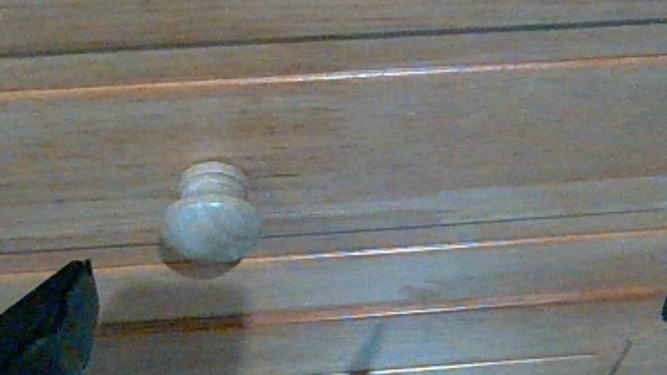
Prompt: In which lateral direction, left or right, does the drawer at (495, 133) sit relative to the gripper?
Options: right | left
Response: right

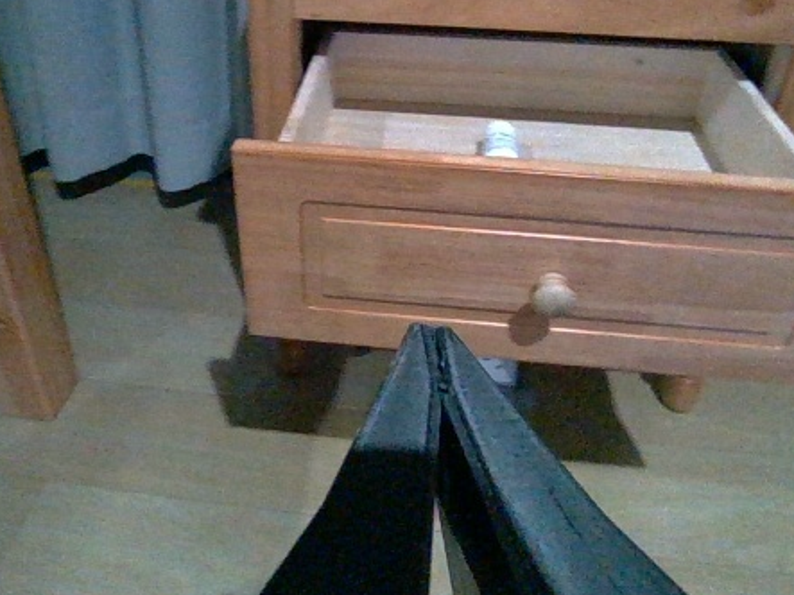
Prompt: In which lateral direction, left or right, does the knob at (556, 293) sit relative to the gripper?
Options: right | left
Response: right

